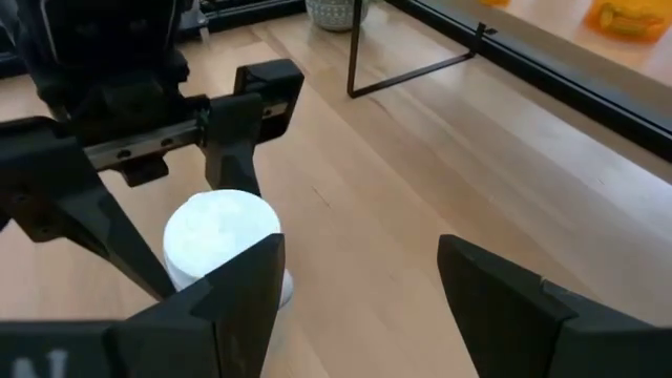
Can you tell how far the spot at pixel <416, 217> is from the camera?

28.3 centimetres

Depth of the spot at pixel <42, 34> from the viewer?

13.3 centimetres

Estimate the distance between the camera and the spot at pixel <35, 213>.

14.5 centimetres

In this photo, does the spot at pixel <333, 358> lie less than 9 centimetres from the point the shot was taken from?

No

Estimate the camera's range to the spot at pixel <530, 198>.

29.8 centimetres

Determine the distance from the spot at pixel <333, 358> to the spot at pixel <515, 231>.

17.5 centimetres

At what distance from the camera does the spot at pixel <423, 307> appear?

23.3 centimetres

